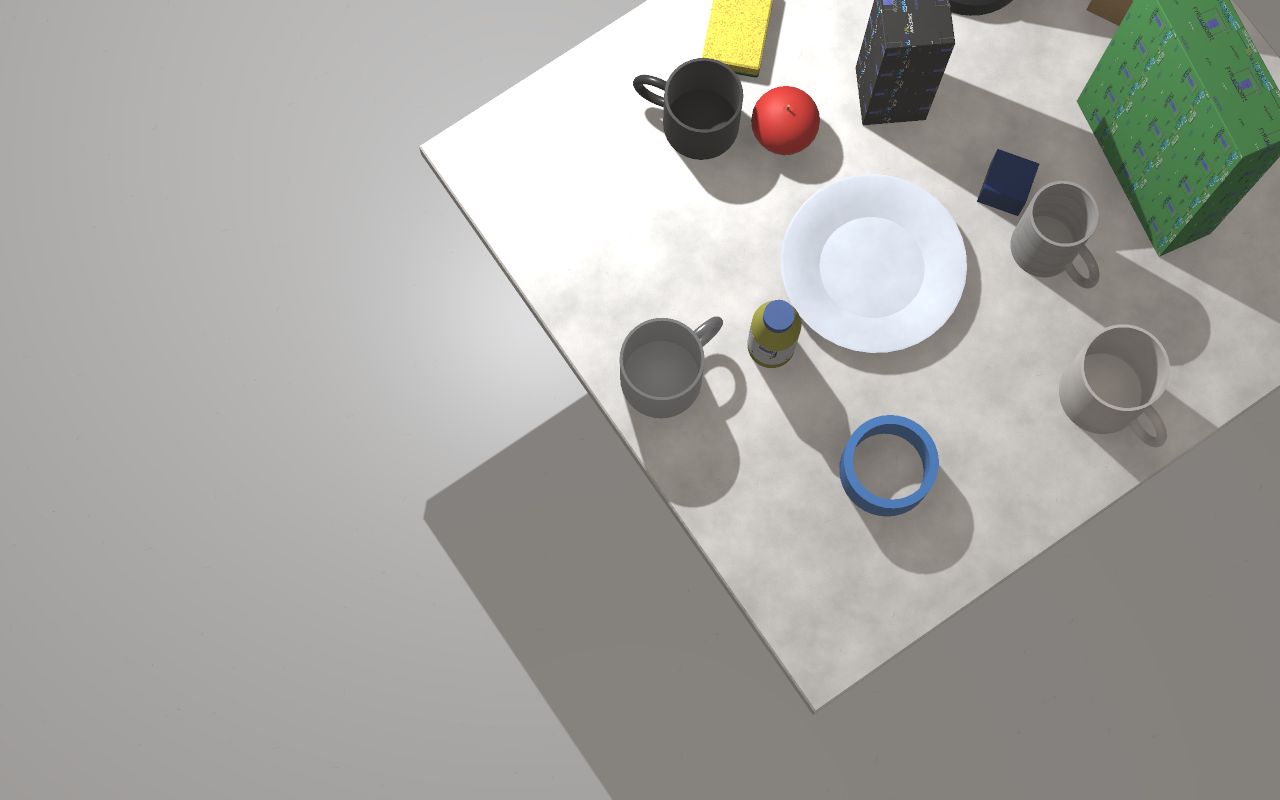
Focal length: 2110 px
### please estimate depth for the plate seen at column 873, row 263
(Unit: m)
Approx. 2.17 m

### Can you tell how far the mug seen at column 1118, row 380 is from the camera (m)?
Approx. 2.14 m

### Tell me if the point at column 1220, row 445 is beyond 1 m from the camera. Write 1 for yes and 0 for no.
1

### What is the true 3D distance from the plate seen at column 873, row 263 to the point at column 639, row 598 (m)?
Approx. 0.71 m

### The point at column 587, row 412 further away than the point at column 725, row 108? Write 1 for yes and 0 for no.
1

